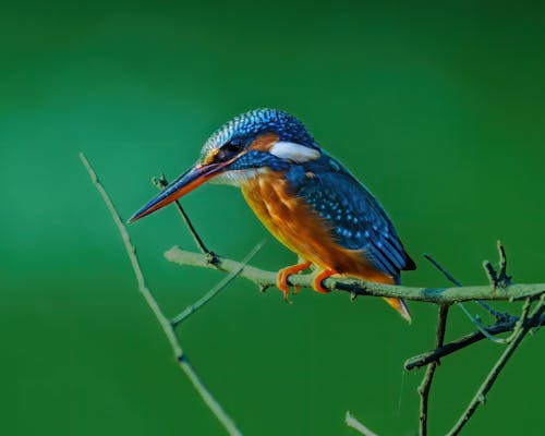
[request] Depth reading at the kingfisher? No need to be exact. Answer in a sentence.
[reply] The distance between the camera and the kingfisher comes out to 45 centimetres.
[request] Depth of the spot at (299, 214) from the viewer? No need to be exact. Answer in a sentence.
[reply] From where the picture was taken, the spot at (299, 214) is about 45 centimetres away.
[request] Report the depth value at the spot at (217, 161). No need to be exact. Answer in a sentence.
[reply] Measured from the camera, the spot at (217, 161) is 43 centimetres away.
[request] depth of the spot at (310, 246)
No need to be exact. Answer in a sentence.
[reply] The estimated depth of the spot at (310, 246) from the camera is 45 centimetres.
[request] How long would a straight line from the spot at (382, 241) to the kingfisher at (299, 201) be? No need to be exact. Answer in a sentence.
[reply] Measured point to point, the spot at (382, 241) and the kingfisher at (299, 201) are 4 centimetres apart.
